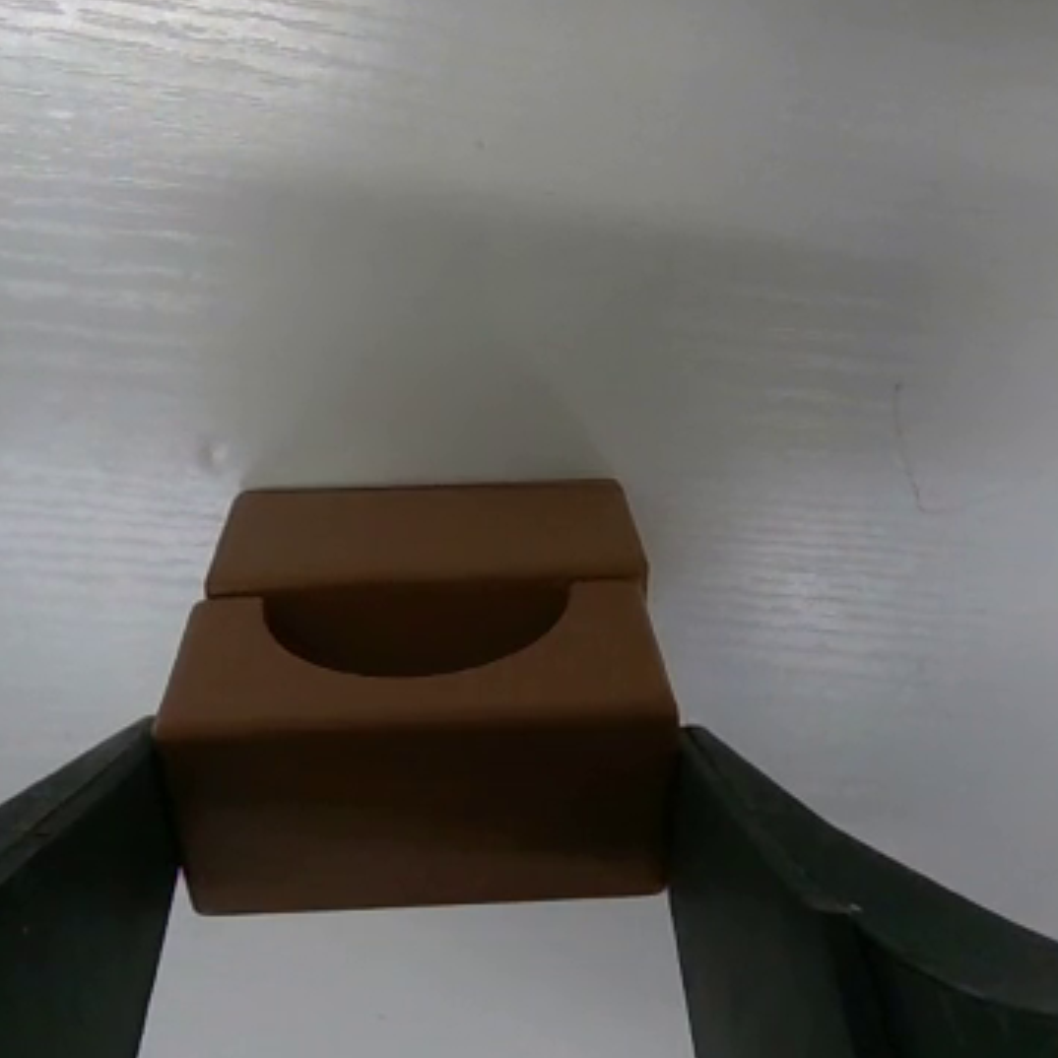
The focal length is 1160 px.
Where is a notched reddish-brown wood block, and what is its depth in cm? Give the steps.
Pixel: (418, 710)
Edge pixels: (159, 708), (667, 684)
Size in the image = sqrt((667 - 159)**2 + (708 - 684)**2) = 509 px
Real size ~ 5.9 cm
Distance from the camera = focal length * real size / size in the image = 1160 * 5.9 / 509 = 13.4 cm
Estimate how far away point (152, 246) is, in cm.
16.2
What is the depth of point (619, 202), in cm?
16.1
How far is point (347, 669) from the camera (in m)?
0.160
